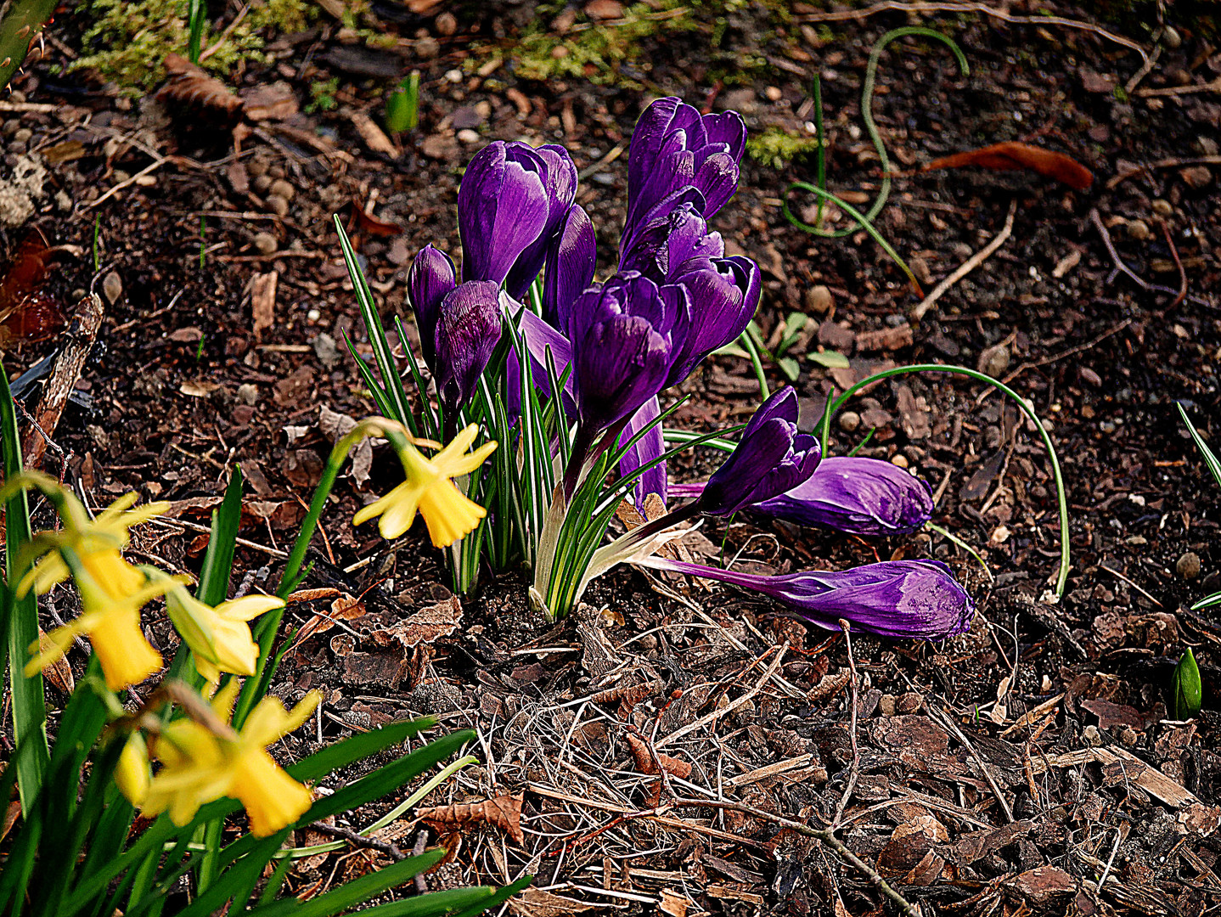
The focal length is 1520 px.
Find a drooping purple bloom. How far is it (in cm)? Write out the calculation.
Location: (861, 595)
Opposite edges: (638, 560), (973, 610)
Apparent span = sqrt((973 - 638)**2 + (610 - 560)**2) = 339 px
Physical span ~ 11.9 cm
Depth = focal length * physical span / apparent span = 1520 * 11.9 / 339 = 53.4 cm
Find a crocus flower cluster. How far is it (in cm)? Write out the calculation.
Location: (644, 362)
Opposite edges: (469, 166), (894, 635)
Apparent span = sqrt((894 - 469)**2 + (635 - 166)**2) = 633 px
Physical span ~ 20.3 cm
Depth = focal length * physical span / apparent span = 1520 * 20.3 / 633 = 48.7 cm
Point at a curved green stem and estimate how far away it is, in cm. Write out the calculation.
Location: (1025, 409)
Opposite edges: (875, 373), (1066, 502)
Apparent span = sqrt((1066 - 875)**2 + (502 - 373)**2) = 230 px
Physical span ~ 8.6 cm
Depth = focal length * physical span / apparent span = 1520 * 8.6 / 230 = 56.8 cm
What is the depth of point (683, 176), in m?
0.49
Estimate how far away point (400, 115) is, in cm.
71.8
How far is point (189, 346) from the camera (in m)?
0.62
